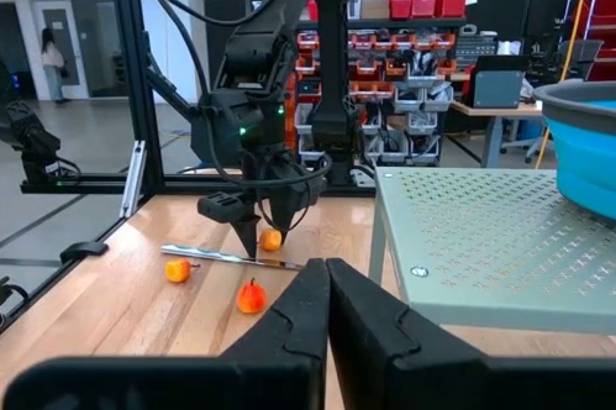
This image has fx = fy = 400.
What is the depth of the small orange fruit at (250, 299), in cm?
42.6
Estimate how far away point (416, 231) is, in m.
0.263
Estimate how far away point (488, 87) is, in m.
2.112
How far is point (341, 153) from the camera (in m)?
0.736
